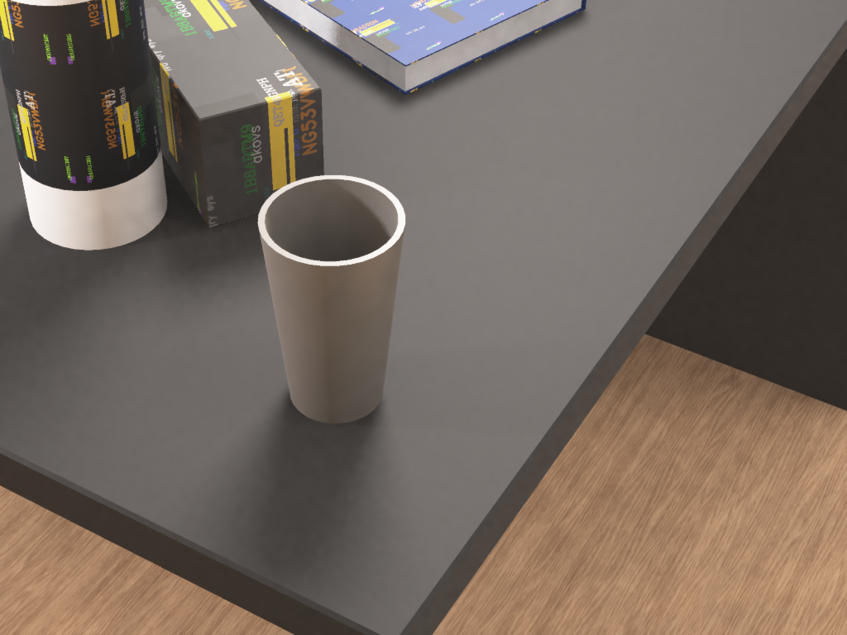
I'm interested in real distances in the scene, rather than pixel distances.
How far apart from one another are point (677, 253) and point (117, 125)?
0.31 metres

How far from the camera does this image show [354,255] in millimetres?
718

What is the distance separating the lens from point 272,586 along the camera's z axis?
65.5 centimetres

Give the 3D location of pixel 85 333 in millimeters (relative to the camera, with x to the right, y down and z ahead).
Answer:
(-172, 8, 771)

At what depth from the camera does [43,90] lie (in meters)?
0.75

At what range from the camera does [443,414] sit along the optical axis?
28.84 inches

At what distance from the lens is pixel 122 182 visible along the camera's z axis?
2.621ft

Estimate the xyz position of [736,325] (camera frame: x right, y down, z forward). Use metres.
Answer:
(0.399, 0.010, 1.931)

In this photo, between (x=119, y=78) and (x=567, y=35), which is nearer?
(x=119, y=78)

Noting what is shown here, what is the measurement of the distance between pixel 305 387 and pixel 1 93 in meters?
0.34

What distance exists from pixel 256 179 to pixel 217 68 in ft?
0.21

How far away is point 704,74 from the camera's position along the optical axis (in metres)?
0.96

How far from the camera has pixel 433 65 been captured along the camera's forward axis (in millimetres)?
946

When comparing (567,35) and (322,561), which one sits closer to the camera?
(322,561)

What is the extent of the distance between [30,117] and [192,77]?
0.09m

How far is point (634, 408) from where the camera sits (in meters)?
1.92

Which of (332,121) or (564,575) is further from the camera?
(564,575)
